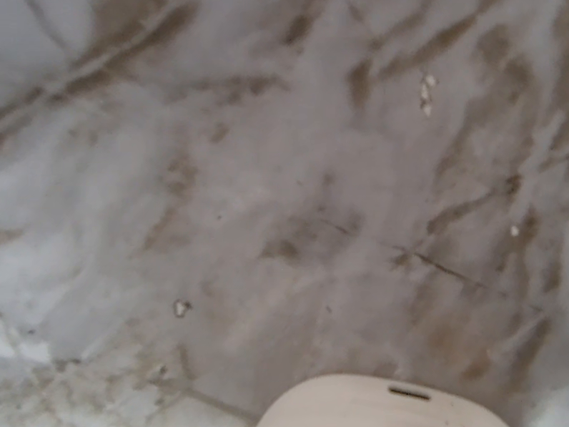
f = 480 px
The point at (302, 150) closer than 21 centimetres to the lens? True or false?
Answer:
True.
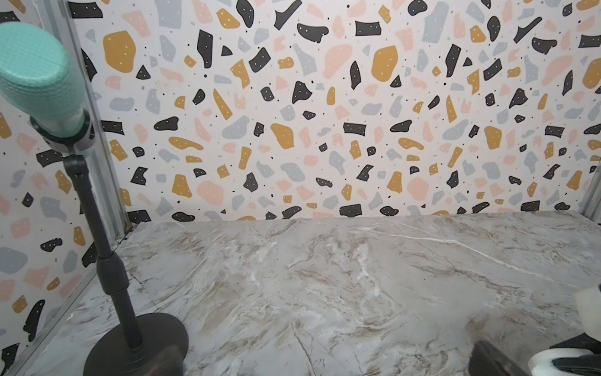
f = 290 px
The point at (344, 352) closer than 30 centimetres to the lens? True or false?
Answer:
False.
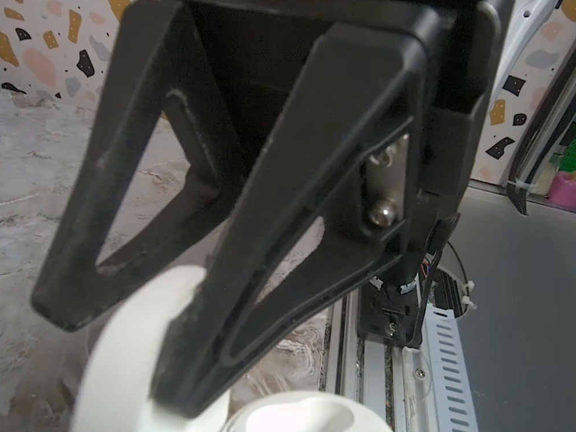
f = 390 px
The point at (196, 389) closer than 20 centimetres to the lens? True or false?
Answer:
True.
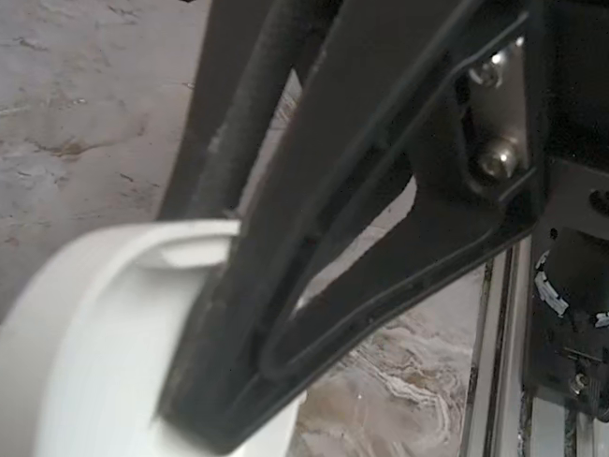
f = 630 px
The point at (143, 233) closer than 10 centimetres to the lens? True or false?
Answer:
True.
